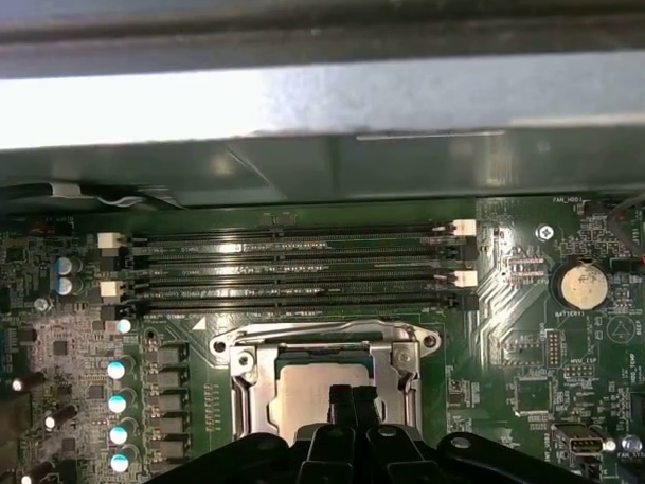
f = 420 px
1. For this image, determine the depth of the spot at pixel x=232, y=326. Measure in cm. No need to be exact. Digits only.
19
2. Which is the more faraway one, the spot at pixel x=573, y=322 or the spot at pixel x=195, y=185?
spot at pixel x=573, y=322
3. is the spot at pixel x=145, y=278 further away than 30 centimetres from cam
nope
4. How far away does the spot at pixel x=143, y=310 sit from the point where this was shot, in cm? No need to be exact. Digits only.
19
